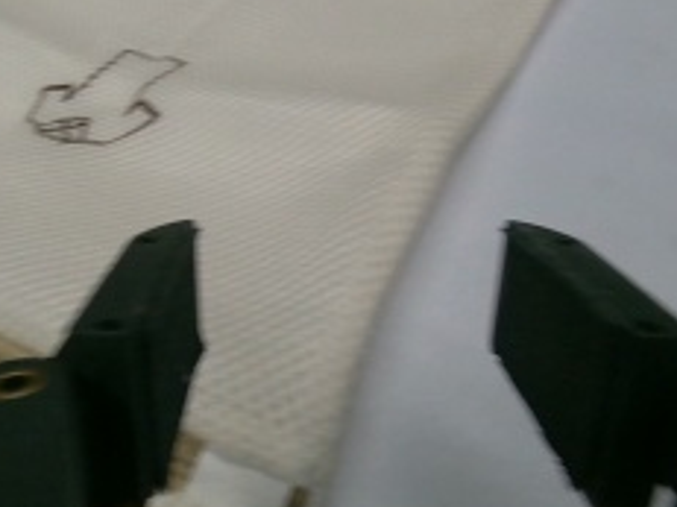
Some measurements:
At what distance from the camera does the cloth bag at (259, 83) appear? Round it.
Depth: 26 cm.
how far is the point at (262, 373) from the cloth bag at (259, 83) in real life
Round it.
About 14 cm apart.
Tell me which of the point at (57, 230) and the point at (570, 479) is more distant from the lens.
The more distant is the point at (57, 230).
